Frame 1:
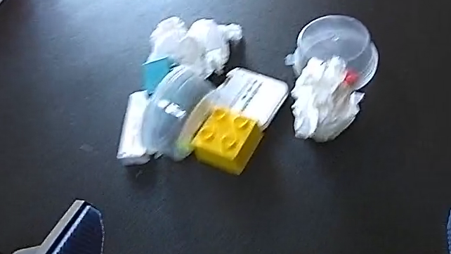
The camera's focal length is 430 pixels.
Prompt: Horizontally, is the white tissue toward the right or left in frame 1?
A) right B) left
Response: A

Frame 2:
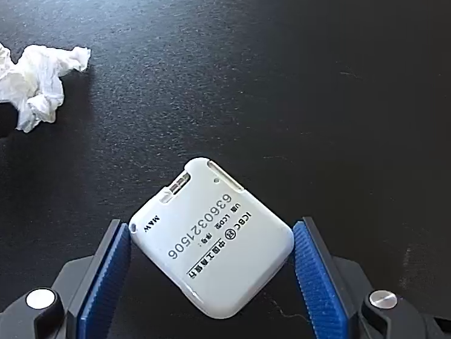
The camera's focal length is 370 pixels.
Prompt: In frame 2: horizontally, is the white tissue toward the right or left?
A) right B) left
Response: B

